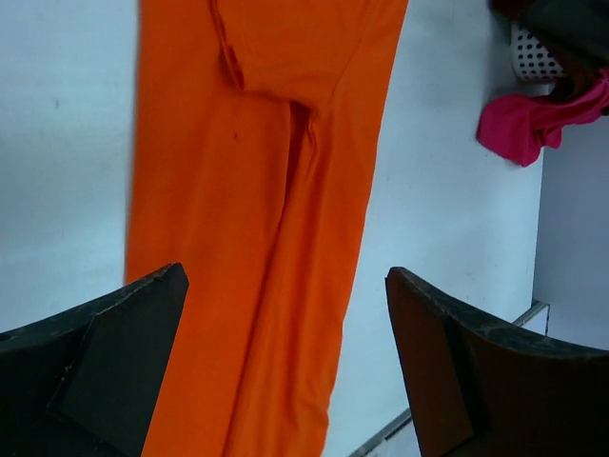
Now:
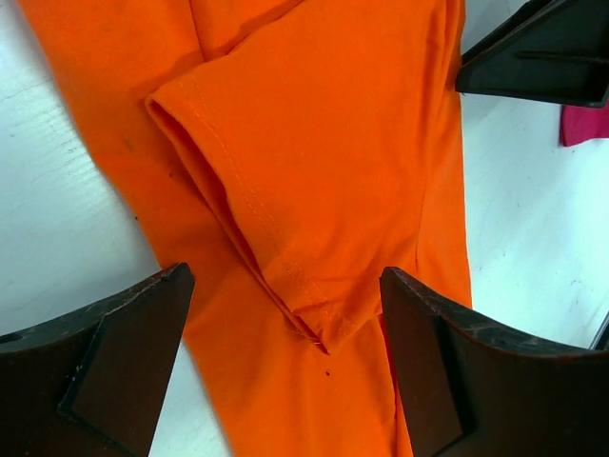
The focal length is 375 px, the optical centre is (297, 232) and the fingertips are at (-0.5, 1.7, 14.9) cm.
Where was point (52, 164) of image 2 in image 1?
out of view
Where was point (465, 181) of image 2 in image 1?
[390, 85]
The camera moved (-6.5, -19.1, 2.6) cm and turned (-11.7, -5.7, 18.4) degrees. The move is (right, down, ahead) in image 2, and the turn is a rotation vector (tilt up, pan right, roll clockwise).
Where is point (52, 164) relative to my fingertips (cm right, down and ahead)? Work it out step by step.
In image 1: out of view, so can't triangulate
Depth ≈ 13.3 cm
Right of the camera = (x - centre x) · depth / focal length = (52 - 297) · 13.3 / 375 = -8.7 cm
Down from the camera = (y - centre y) · depth / focal length = (164 - 232) · 13.3 / 375 = -2.4 cm
Offset = (right, down, depth) - fingertips = (-8.7, -2.4, 13.3) - (-0.5, 1.7, 14.9) = (-8.2, -4.1, -1.6) cm
Between the fingers? no
